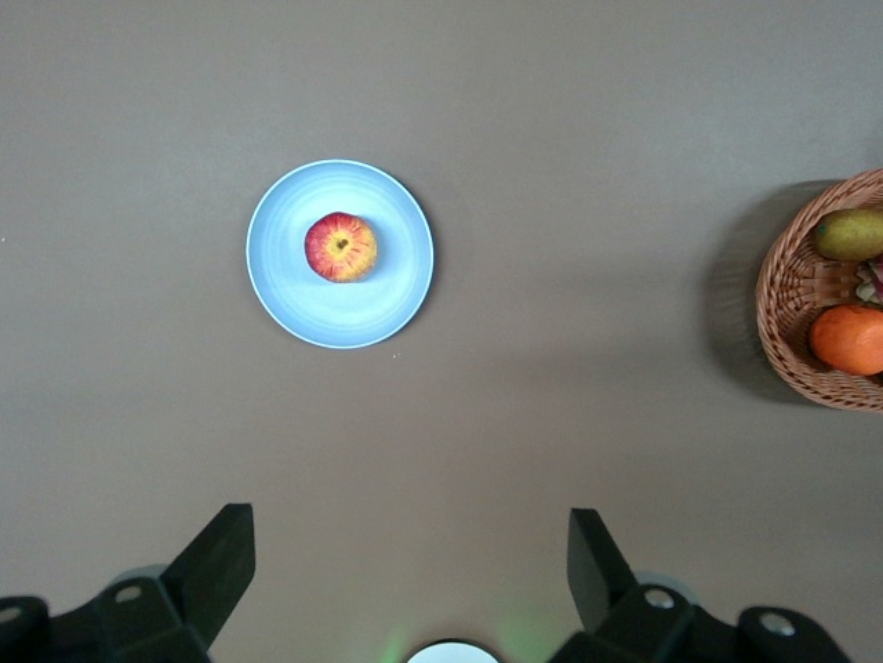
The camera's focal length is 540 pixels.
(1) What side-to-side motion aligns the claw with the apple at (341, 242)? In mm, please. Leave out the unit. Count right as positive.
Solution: -93
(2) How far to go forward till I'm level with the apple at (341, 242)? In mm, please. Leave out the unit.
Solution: 375
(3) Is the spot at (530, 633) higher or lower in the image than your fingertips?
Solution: lower
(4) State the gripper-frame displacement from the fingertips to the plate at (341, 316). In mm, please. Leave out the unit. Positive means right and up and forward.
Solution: -106, 47, 435
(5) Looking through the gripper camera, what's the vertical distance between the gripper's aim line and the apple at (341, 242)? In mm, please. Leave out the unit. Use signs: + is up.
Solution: 123
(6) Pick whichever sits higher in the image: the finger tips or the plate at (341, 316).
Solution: the plate at (341, 316)
